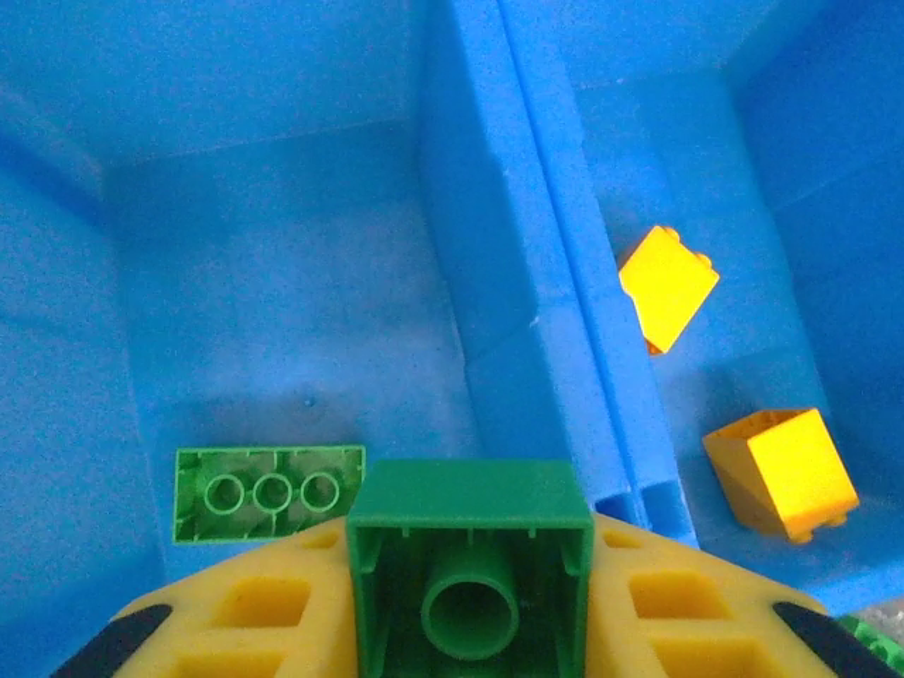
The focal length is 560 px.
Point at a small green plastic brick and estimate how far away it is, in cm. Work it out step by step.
Location: (472, 551)
Edge pixels: (351, 569), (589, 569)
Size in pixels = 589 - 351 = 238 px
Actual size ≈ 3.0 cm
Depth = focal length * actual size / size in pixels = 560 * 3.0 / 238 = 7.1 cm
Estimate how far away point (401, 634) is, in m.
0.069
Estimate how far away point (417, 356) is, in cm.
22.2
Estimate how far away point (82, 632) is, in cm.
15.9
